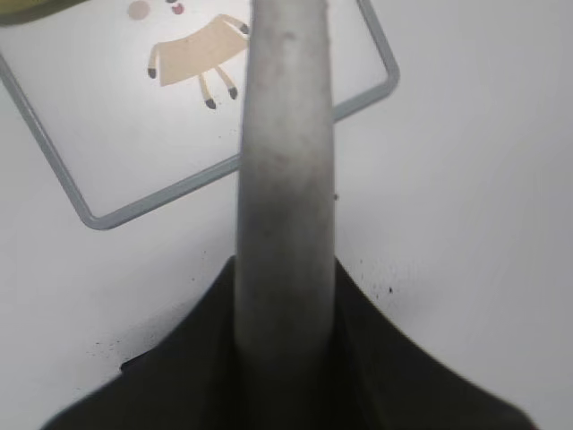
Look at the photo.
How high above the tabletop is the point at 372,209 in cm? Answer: 0.0 cm.
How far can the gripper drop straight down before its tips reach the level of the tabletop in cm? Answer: 17.5 cm.
